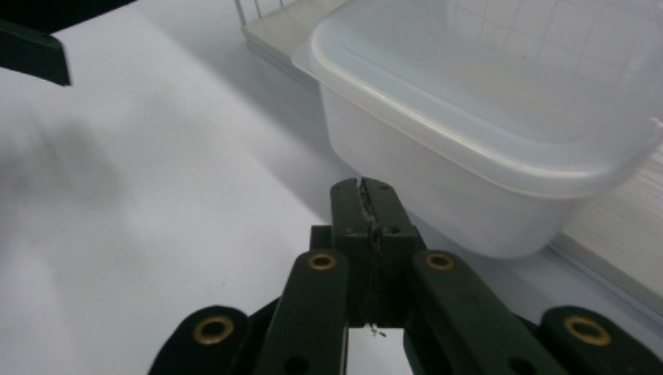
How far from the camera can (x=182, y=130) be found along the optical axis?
0.235 metres

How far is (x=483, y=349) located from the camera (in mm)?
49

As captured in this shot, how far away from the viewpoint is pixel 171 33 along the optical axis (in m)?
0.318

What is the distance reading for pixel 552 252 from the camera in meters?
0.158

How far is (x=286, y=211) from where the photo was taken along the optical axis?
18.8 cm

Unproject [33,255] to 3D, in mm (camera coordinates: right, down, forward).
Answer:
(-164, 38, 186)

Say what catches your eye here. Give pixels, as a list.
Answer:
- container (485, 117)

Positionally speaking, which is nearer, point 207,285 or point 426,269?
point 426,269

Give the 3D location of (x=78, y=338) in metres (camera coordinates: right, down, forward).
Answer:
(-0.117, 0.070, 0.157)

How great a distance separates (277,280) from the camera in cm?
16.5

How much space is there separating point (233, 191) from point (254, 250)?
43 millimetres

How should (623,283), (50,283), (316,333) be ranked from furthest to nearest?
(50,283) > (623,283) > (316,333)

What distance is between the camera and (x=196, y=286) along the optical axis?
167mm

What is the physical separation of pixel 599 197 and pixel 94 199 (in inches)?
10.72

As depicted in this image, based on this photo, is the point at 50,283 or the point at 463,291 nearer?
the point at 463,291

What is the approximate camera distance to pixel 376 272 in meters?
0.079

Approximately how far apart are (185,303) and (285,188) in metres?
0.079

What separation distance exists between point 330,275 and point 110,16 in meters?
0.413
